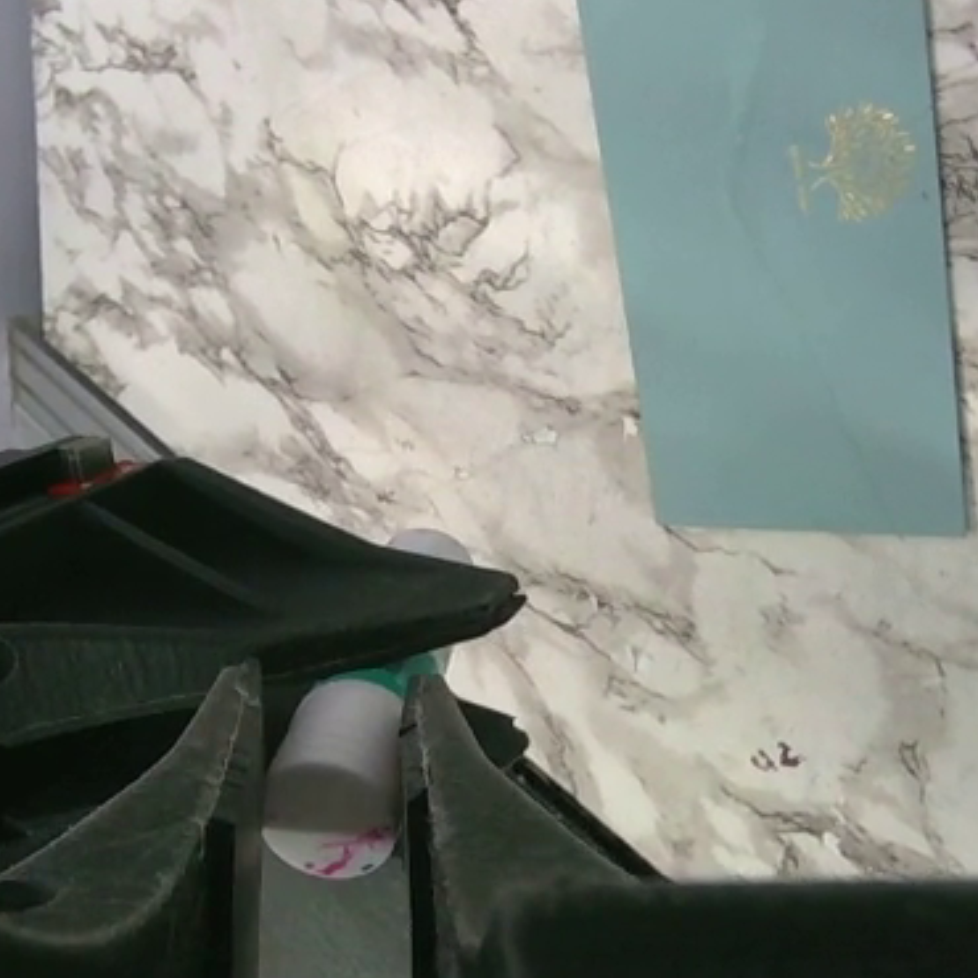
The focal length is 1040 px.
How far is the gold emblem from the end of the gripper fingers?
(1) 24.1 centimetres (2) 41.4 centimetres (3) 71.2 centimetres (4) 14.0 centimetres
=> (1) 24.1 centimetres
